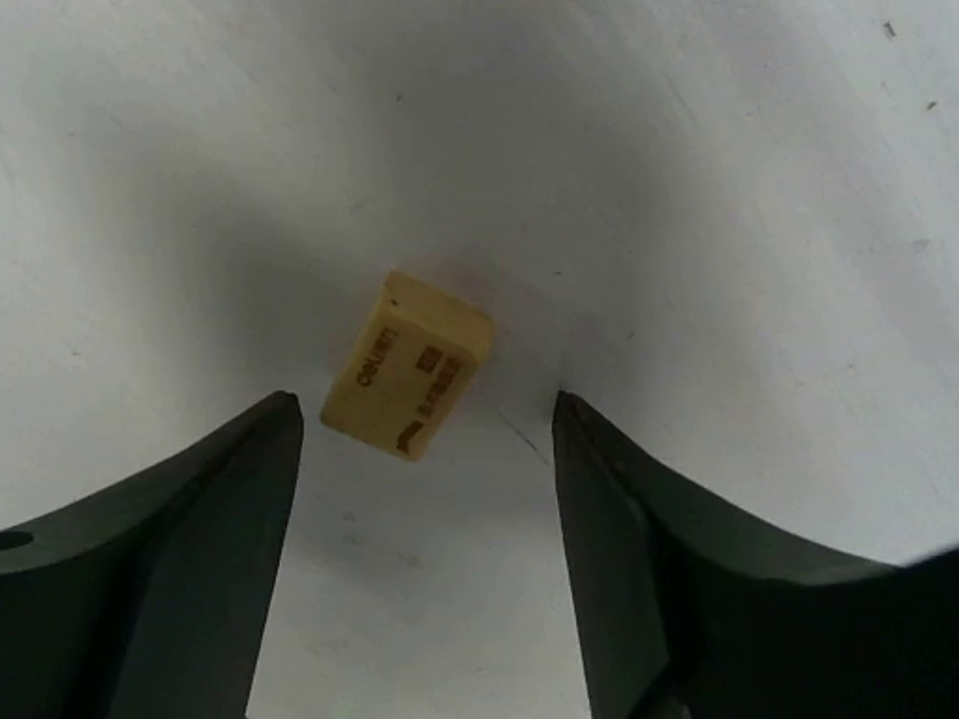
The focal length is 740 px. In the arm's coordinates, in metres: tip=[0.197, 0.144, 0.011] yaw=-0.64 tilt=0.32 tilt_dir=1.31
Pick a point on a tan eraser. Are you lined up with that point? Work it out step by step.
Tan eraser: at (425, 342)
Where the gripper would land: (425, 408)
Gap right in the picture ≈ 0.001 m
Gap up in the picture ≈ 0.022 m
Picture right, in the arm's axes = (cos(yaw), sin(yaw)) = (cos(-0.64), sin(-0.64)) = (0.802, -0.597)
Picture up, in the arm's axes = (-sin(yaw), cos(yaw)) = (0.597, 0.802)
Move = gap right × picture right + gap up × picture up = 0.001 × (0.802, -0.597) + 0.022 × (0.597, 0.802) = (0.014, 0.017) m
Goal = tip + move = (0.197, 0.144) + (0.014, 0.017) = (0.211, 0.161) m
Length of the move = √(0.014² + 0.017²) = 0.022 m
Lined up (within 0.02 m)? 0.022 ≥ 0.02, so no
